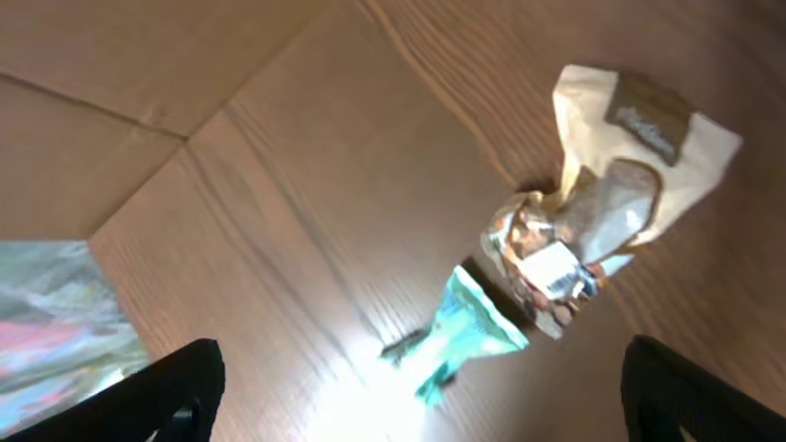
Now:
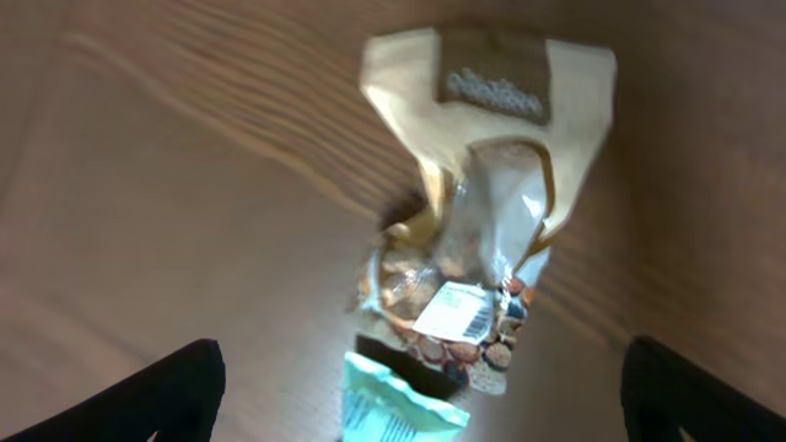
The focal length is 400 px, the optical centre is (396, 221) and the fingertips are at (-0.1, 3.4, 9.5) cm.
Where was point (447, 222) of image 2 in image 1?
[573, 202]
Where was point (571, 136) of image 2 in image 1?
[685, 182]
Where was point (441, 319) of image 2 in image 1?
[541, 266]
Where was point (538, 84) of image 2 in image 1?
[677, 137]
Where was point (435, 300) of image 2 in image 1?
[542, 251]
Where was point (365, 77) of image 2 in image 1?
[557, 89]
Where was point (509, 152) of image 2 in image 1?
[638, 175]
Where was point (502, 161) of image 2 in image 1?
[629, 179]
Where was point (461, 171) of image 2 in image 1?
[603, 172]
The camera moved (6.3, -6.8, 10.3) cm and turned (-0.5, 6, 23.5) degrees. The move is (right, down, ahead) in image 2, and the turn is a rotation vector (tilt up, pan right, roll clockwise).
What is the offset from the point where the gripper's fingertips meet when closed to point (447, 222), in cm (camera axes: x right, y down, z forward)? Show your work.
In image 1: (573, 202)
Lens distortion: small
With the camera's turn undone = (573, 202) rotated by (0.5, -6, -23.5) degrees = (504, 141)
Shift in y = 141 - 222 = -81 px
Pixels from centre = 141 - 221 = -80 px
Depth = (focal length * move down - pixels from centre * move ahead) / shift = (400 * (-6.8) - (-80) * 10.3) / (-81) = (-2720 - (-824)) / (-81) = -1896 / (-81) = 23.4 cm
Right of the camera = (x - centre x) * depth / focal length = (447 - 396) * 23.4 / 400 = 3.0 cm
Down from the camera = (y - centre y) * depth / focal length = (222 - 221) * 23.4 / 400 = 0.1 cm
From the fingertips = (right, down, depth) - fingertips = (3.0, 0.1, 23.4) - (-0.1, 3.4, 9.5) = (3.1, -3.3, 13.9) cm
If I closed now, would that point be between the fingertips? no
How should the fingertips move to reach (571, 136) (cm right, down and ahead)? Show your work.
In image 1: (685, 182)
Lens distortion: small
With the camera's turn undone = (685, 182) rotated by (0.5, -6, -23.5) degrees = (590, 84)
Shift in y = 84 - 136 = -52 px
Pixels from centre = 84 - 221 = -137 px
Depth = (focal length * move down - pixels from centre * move ahead) / shift = (400 * (-6.8) - (-137) * 10.3) / (-52) = (-2720 - (-1411.1)) / (-52) = -1308.9 / (-52) = 25.2 cm
Right of the camera = (x - centre x) * depth / focal length = (571 - 396) * 25.2 / 400 = 11.0 cm
Down from the camera = (y - centre y) * depth / focal length = (136 - 221) * 25.2 / 400 = -5.4 cm
From the fingertips = (right, down, depth) - fingertips = (11.0, -5.4, 25.2) - (-0.1, 3.4, 9.5) = (11.1, -8.8, 15.7) cm
If I closed now, would that point be between the fingertips? no
